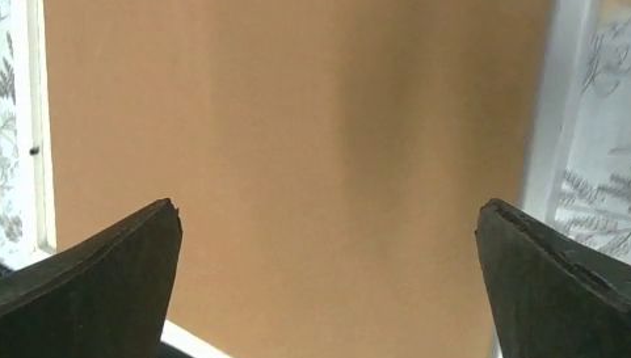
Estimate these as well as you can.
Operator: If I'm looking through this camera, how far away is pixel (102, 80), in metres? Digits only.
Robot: 0.333
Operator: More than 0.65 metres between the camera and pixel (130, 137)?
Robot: no
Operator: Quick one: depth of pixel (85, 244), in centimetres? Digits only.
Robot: 11.3
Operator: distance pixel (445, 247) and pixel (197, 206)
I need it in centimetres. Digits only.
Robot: 14.2
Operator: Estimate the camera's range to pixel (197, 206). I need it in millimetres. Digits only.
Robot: 316
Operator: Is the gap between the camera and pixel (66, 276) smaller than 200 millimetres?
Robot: yes
